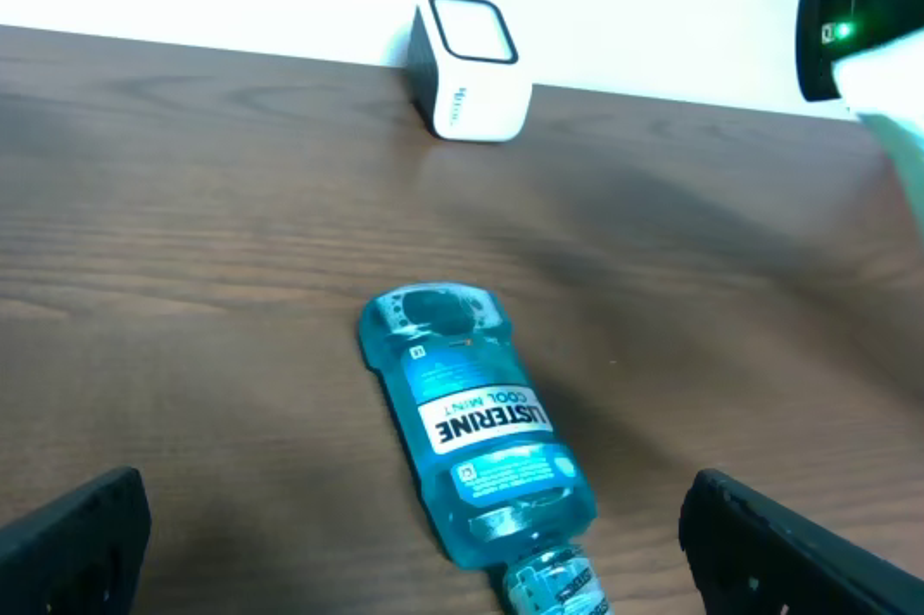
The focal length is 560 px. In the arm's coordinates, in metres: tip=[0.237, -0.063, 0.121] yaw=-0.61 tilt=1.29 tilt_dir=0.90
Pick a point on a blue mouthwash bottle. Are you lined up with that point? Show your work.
Blue mouthwash bottle: at (505, 493)
Where the gripper would land if lowered vertically: below the image
Gap right in the image ~ 0.057 m
Gap up in the image ~ 0.061 m
Image right, in the arm's axes = (cos(yaw), sin(yaw)) = (cos(-0.61), sin(-0.61)) = (0.820, -0.573)
Image up, in the arm's axes = (-sin(yaw), cos(yaw)) = (0.573, 0.820)
Move = gap right * image right + gap up * image up = 0.057 * (0.820, -0.573) + 0.061 * (0.573, 0.820) = (0.082, 0.017) m
New position = tip + move = (0.237, -0.063) + (0.082, 0.017) = (0.319, -0.046) m
Distance to move = sqrt(0.082**2 + 0.017**2) = 0.084 m
Lined up (within 0.02 m)? 0.084 >= 0.02, so no
